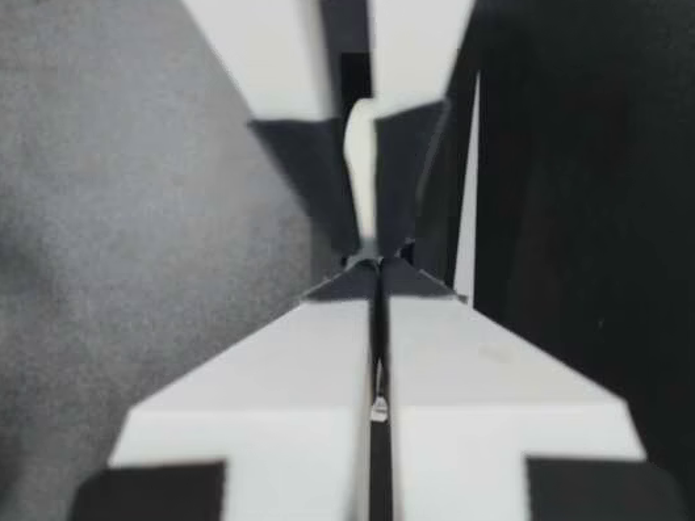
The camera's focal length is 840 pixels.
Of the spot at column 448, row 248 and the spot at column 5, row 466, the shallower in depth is the spot at column 448, row 248.
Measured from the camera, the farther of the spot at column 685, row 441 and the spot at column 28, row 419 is the spot at column 28, row 419.
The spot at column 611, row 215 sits 32.9 cm from the camera.
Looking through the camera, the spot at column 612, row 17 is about 32.9 cm away.
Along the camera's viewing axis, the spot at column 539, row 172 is 33.7 cm out.
